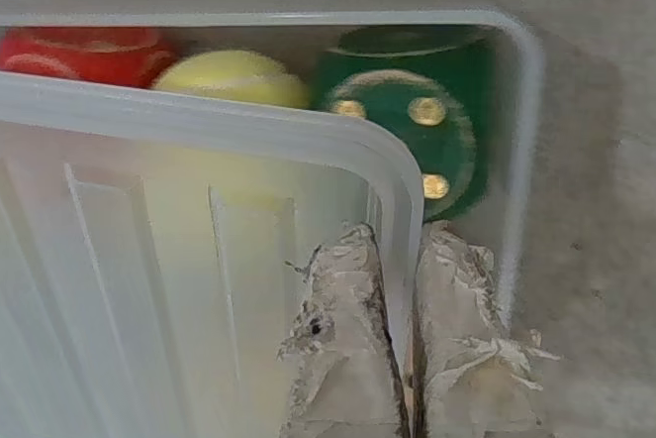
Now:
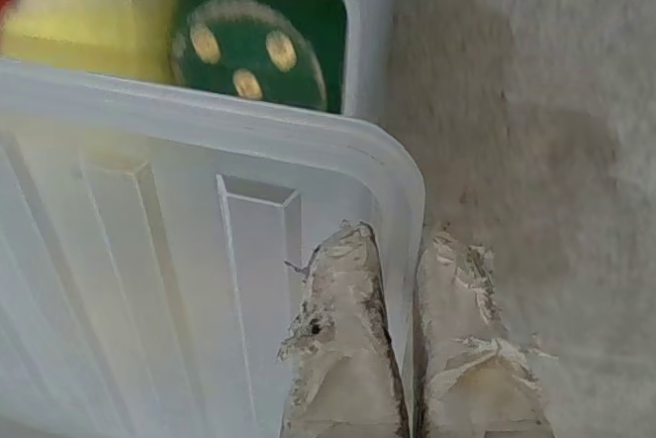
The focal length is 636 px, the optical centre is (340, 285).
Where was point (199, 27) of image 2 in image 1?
[340, 97]
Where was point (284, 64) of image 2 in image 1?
[428, 122]
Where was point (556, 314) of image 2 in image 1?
out of view
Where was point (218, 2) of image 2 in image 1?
[358, 72]
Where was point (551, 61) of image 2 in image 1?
out of view
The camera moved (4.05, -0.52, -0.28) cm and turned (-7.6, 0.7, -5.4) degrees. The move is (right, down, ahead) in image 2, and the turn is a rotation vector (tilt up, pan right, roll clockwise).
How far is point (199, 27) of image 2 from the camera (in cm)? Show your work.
Same point in image 1: (340, 97)
Lens distortion: small
With the camera's turn undone = (340, 97) rotated by (7.6, -0.7, 5.4) degrees = (355, 2)
Shift in x = 355 - 199 = 156 px
Pixels from centre = 355 - 340 = 15 px
Depth = (focal length * move right - pixels from centre * move ahead) / shift = (636 * 4.05 - 15 * (-0.28)) / 156 = (2575.8 - (-4.2)) / 156 = 2580 / 156 = 16.5 cm
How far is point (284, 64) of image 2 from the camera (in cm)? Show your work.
Same point in image 1: (428, 122)
Lens distortion: small
With the camera's turn undone = (428, 122) rotated by (7.6, -0.7, 5.4) degrees = (443, 38)
Shift in x = 443 - 284 = 159 px
Pixels from centre = 443 - 340 = 103 px
Depth = (focal length * move right - pixels from centre * move ahead) / shift = (636 * 4.05 - 103 * (-0.28)) / 159 = (2575.8 - (-28.84)) / 159 = 2604.64 / 159 = 16.4 cm
